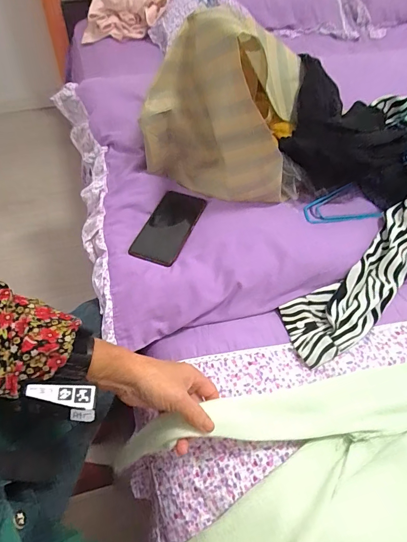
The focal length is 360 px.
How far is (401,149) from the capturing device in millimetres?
630

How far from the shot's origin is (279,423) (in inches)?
16.86

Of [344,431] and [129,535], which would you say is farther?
[129,535]

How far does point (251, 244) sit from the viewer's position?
0.561 meters

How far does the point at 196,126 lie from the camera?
2.057 feet

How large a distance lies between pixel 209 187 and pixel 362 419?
43.1 centimetres

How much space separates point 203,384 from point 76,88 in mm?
701

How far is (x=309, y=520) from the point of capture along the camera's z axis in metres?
0.389

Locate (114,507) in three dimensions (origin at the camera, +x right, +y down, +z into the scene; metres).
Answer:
(-0.207, 0.551, 0.803)

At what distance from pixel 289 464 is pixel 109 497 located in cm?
59.5

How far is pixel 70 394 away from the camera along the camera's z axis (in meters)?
0.325

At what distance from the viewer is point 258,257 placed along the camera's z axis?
55.1 centimetres

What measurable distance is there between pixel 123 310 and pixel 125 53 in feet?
3.635

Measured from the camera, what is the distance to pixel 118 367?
0.364 metres

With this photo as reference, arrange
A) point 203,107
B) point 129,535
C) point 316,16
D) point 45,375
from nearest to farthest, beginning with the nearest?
1. point 45,375
2. point 203,107
3. point 129,535
4. point 316,16

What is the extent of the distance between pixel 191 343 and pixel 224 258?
0.451 feet

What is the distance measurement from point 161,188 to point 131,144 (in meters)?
0.109

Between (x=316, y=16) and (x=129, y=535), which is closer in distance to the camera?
(x=129, y=535)

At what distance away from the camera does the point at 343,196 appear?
2.233ft

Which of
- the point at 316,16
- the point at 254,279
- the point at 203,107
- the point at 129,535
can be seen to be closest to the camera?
the point at 254,279

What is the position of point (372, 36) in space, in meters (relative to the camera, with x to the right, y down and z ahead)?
(0.593, -0.830, 1.318)

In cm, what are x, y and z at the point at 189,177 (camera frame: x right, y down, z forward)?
(-2.9, -18.3, 70.5)

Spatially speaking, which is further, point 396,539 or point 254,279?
point 254,279
